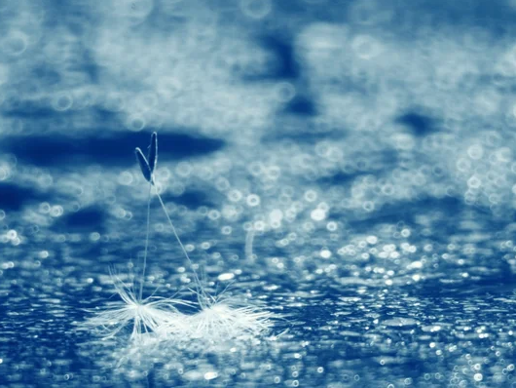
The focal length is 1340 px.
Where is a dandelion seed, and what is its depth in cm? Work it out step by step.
Pixel: (166, 310)
Endpoints: (135, 150), (211, 341)
Span in pixels = √((211 − 135)² + (341 − 150)²) = 206 px
Actual span ≈ 1.4 cm
Depth = focal length × actual span ÷ span in pixels = 1340 × 1.4 ÷ 206 = 9.1 cm
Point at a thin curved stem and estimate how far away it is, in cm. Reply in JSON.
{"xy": [147, 243], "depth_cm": 11.1}
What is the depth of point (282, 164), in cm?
13.2
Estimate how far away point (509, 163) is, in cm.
13.3
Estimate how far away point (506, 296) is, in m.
0.098
